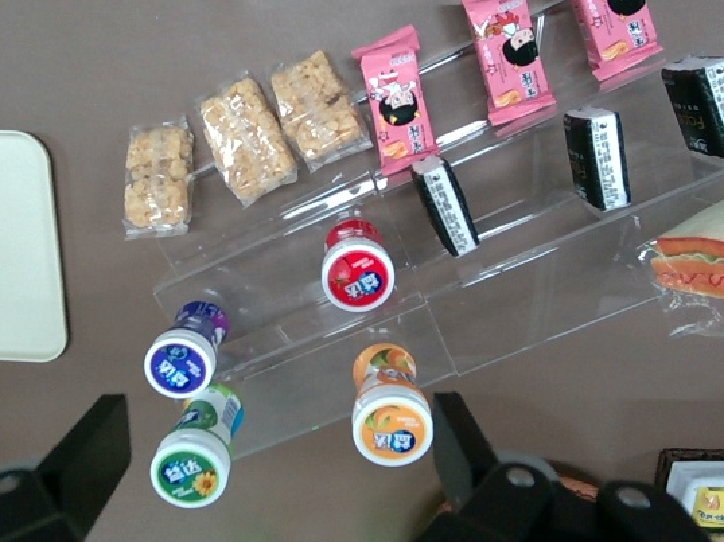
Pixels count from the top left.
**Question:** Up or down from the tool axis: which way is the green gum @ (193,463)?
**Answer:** Down.

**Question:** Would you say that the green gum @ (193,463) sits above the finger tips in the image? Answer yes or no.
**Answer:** No.

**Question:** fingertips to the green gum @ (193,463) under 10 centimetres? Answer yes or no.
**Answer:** No.

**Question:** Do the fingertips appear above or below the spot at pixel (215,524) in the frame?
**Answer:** Above.

